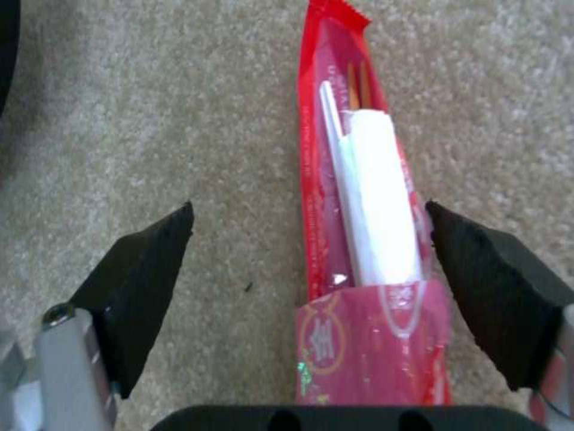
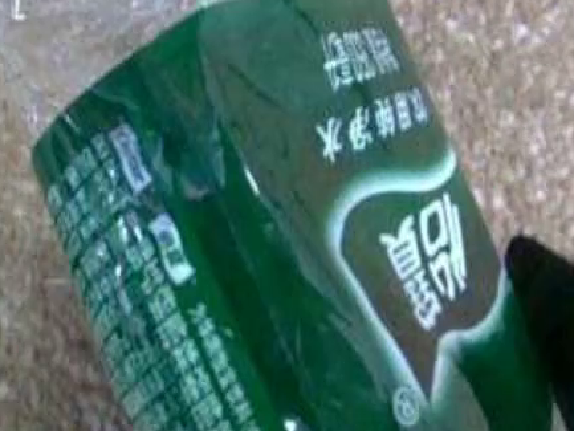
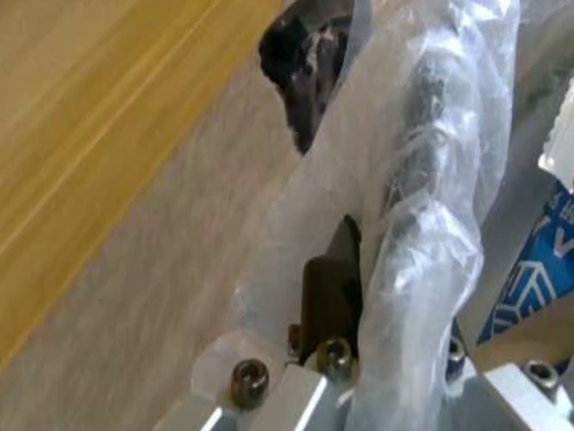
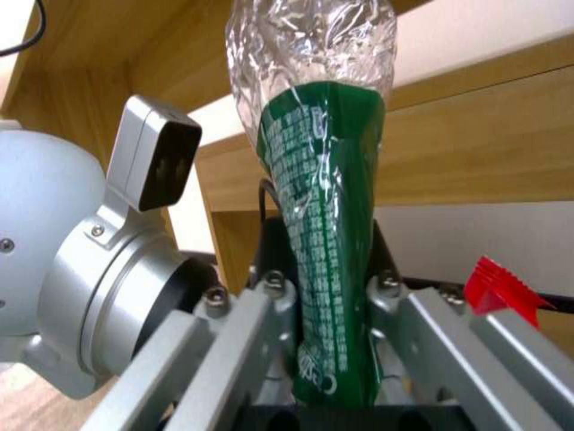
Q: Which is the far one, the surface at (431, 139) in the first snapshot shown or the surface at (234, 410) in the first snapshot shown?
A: the surface at (431, 139) in the first snapshot shown
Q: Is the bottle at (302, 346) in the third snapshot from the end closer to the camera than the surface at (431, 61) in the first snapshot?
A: yes
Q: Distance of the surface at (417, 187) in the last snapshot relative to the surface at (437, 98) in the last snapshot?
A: 6.8 cm
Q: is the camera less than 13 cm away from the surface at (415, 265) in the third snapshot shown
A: yes
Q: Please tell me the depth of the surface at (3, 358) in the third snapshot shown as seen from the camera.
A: 38.8 cm
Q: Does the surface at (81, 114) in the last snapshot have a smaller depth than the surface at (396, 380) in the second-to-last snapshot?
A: no
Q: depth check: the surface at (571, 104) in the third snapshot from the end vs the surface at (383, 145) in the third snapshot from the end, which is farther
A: the surface at (571, 104) in the third snapshot from the end
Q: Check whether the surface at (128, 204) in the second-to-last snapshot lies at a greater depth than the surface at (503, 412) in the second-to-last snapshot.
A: yes
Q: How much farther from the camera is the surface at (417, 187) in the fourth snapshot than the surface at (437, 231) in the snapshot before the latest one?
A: 20.1 cm
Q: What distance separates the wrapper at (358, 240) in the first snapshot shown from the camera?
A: 10.7 cm
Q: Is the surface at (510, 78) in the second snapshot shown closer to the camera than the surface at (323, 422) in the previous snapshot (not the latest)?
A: no
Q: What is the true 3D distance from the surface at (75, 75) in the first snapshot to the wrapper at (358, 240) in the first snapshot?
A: 22.3 cm
